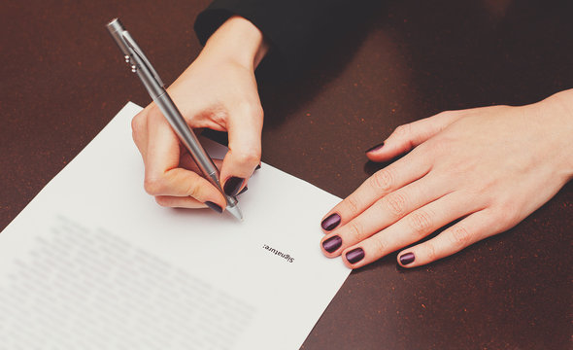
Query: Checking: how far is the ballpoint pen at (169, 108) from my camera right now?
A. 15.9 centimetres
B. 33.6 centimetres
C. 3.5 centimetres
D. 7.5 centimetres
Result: B
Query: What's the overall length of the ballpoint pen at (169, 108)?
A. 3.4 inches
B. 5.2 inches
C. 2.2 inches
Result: B
